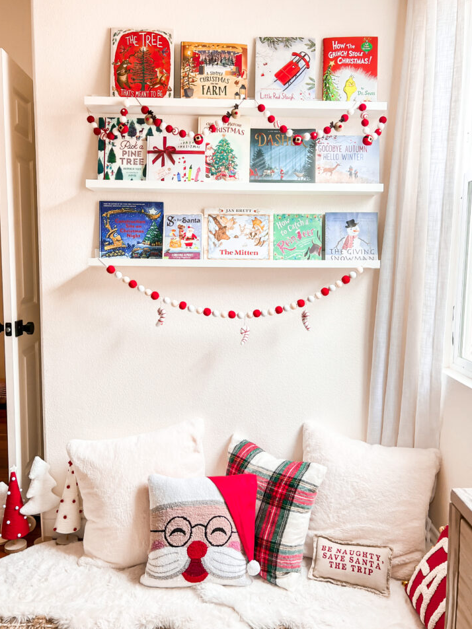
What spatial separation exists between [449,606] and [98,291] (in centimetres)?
151

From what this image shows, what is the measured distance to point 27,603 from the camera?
157 cm

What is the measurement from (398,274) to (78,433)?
141cm

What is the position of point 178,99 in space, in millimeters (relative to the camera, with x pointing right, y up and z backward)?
(-209, 779, -1777)

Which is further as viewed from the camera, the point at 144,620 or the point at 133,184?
the point at 133,184

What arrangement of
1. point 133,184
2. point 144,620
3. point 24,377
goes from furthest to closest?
point 24,377 > point 133,184 > point 144,620

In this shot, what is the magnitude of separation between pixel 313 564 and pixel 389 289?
103 centimetres

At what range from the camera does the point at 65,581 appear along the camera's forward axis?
1686 millimetres

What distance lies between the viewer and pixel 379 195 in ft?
6.32

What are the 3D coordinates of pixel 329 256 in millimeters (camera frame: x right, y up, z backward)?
(362, 227, -1908)

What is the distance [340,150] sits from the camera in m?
1.88

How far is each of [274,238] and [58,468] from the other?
127 centimetres

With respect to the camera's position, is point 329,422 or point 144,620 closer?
point 144,620

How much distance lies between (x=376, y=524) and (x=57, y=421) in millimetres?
1277

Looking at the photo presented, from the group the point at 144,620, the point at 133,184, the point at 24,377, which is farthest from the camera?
the point at 24,377

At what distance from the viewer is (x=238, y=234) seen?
74.7 inches

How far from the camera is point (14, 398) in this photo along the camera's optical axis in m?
1.98

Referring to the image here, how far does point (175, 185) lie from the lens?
1789mm

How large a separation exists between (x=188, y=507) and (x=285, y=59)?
1662mm

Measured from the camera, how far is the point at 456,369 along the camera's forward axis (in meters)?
1.79

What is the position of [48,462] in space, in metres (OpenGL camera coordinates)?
(-0.76, -0.60, -2.02)

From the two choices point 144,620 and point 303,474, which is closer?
point 144,620

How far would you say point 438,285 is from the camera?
1.74m
